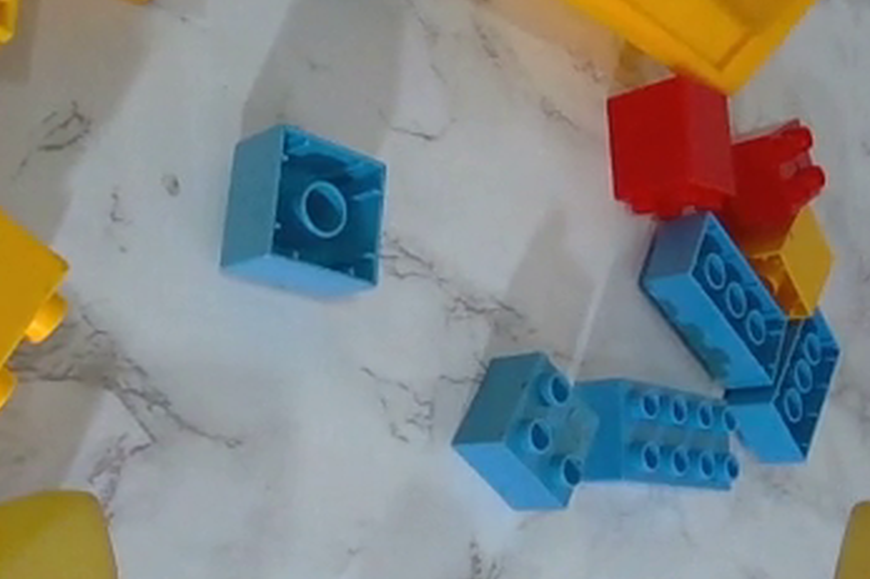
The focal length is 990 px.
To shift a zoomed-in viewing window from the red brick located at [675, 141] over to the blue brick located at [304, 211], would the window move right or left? left
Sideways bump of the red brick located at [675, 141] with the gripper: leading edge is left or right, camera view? right
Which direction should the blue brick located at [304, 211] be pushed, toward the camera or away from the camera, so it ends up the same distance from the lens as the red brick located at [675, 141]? away from the camera
